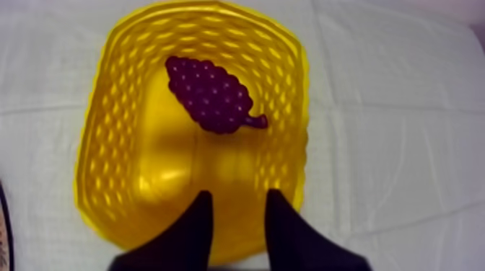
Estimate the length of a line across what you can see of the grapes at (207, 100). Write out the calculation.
Physical span: about 6.4 cm
Opposite edges: (189, 114), (236, 78)
Span in pixels = sqrt((236 - 189)^2 + (114 - 78)^2) = 59 px
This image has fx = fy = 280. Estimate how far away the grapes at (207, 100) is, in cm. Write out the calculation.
Distance = focal length * physical span / span in pixels = 280 * 6.4 / 59 = 30.4 cm
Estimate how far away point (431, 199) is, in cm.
34.3
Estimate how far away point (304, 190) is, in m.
0.32
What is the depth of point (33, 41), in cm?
30.4
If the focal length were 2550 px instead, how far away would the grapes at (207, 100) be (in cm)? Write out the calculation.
Distance = focal length * physical span / span in pixels = 2550 * 6.4 / 59 = 276.6 cm
